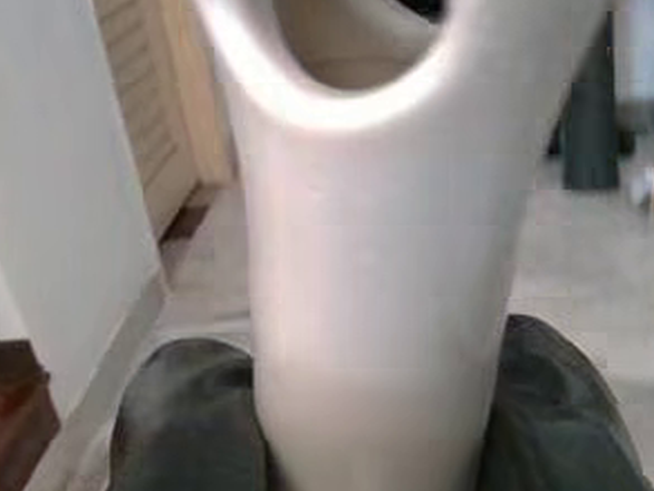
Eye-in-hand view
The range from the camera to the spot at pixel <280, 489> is eight centimetres.
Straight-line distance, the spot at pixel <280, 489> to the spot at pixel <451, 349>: two centimetres.
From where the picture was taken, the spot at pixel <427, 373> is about seven centimetres away.
